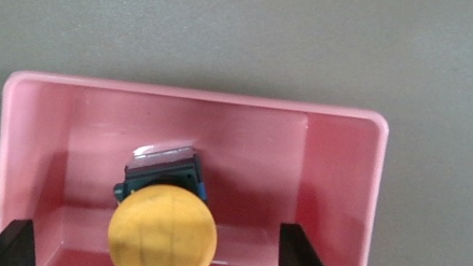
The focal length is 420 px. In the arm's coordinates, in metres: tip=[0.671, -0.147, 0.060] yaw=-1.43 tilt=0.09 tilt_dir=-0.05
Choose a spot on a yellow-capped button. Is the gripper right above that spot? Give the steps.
Yellow-capped button: at (162, 236)
Going straight down, the gripper lands at: (160, 233)
Gap right in the image: about 0.002 m
Gap up in the image: about 0.007 m
Image right, in the arm's axes = (cos(yaw), sin(yaw)) = (cos(-1.43), sin(-1.43)) = (0.140, -0.990)
Image up, in the arm's axes = (-sin(yaw), cos(yaw)) = (0.990, 0.140)
Move = gap right * image right + gap up * image up = 0.002 * (0.140, -0.990) + 0.007 * (0.990, 0.140) = (0.007, -0.001) m
New position = tip + move = (0.671, -0.147) + (0.007, -0.001) = (0.678, -0.148) m
Length of the move = sqrt(0.007^2 + (-0.001)^2) = 0.007 m
Lined up (within 0.02 m)? 0.007 < 0.02, so yes
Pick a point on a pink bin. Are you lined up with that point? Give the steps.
Pink bin: at (30, 134)
Going straight down, the gripper lands at: (160, 233)
Gap right in the image: about -0.052 m
Gap up in the image: about 0.039 m
Image right, in the arm's axes = (cos(yaw), sin(yaw)) = (cos(-1.43), sin(-1.43)) = (0.140, -0.990)
Image up, in the arm's axes = (-sin(yaw), cos(yaw)) = (0.990, 0.140)
Move = gap right * image right + gap up * image up = -0.052 * (0.140, -0.990) + 0.039 * (0.990, 0.140) = (0.031, 0.057) m
New position = tip + move = (0.671, -0.147) + (0.031, 0.057) = (0.702, -0.090) m
Length of the move = sqrt(0.031^2 + 0.057^2) = 0.065 m
Lined up (within 0.02 m)? 0.065 >= 0.02, so no
